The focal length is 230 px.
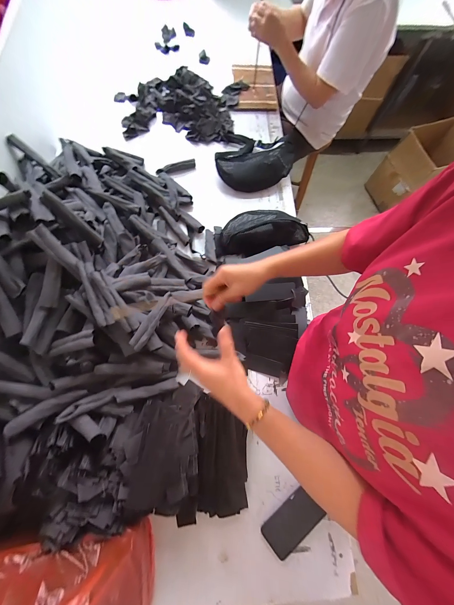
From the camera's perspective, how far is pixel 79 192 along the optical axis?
0.674 m

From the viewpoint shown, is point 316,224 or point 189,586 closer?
point 189,586

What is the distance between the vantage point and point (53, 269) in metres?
0.502

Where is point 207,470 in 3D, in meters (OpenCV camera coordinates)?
(-0.044, 0.379, 0.510)

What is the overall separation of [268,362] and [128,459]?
0.401 meters

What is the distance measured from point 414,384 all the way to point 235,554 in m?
0.611

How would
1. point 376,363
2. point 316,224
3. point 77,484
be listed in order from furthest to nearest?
point 316,224
point 77,484
point 376,363

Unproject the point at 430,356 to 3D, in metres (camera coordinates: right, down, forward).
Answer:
(0.189, 0.051, 0.210)

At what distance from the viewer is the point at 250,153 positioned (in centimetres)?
86.7

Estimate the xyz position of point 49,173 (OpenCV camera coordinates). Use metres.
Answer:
(-0.554, -0.402, 0.707)

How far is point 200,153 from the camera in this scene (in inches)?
36.82

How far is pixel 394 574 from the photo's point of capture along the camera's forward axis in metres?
0.232

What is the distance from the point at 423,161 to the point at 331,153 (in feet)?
2.273

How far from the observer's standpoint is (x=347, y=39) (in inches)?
28.19

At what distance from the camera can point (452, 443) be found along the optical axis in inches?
7.35

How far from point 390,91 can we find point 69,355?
2.309m

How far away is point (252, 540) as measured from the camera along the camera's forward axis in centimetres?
53.1

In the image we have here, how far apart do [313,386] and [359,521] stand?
18.9 cm

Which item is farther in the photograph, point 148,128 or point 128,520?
point 148,128

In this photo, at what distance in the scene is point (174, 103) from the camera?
0.920 m

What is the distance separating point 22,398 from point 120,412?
0.205 meters

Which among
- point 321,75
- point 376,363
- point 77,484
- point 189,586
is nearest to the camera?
point 376,363
